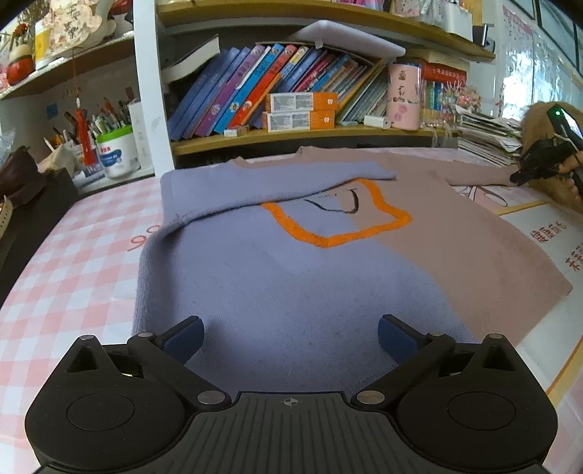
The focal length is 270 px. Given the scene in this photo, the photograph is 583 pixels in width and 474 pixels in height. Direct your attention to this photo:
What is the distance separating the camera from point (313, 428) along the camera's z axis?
0.050 meters

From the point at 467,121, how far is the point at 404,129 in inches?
8.28

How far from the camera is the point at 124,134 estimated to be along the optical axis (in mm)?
440

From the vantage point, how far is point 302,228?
0.246 metres

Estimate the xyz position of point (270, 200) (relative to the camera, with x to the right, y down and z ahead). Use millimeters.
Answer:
(-24, -56, 293)

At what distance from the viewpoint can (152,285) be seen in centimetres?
16.7

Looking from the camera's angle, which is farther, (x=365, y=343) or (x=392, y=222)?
(x=392, y=222)

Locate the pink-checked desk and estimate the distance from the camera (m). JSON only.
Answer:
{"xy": [73, 262], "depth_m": 0.236}

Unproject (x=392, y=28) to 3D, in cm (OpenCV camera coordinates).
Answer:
(25.5, -56.3, 47.6)

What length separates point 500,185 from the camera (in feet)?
1.295

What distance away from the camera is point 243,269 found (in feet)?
0.674

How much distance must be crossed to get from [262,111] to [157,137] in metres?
0.229

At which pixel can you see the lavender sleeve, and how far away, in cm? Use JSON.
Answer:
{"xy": [270, 182], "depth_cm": 32.9}

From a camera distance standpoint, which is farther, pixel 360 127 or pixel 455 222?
pixel 360 127

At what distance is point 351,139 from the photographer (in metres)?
0.578

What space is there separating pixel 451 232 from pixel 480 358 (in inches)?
7.93

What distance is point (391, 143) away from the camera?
601mm

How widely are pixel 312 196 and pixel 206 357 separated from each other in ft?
0.712

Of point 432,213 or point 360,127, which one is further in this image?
point 360,127

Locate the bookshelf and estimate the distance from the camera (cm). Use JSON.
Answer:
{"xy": [291, 134], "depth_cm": 51.0}

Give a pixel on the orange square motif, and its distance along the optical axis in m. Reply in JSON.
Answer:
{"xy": [339, 214], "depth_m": 0.267}

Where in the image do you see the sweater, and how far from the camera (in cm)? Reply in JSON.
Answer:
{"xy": [291, 262], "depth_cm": 20.9}
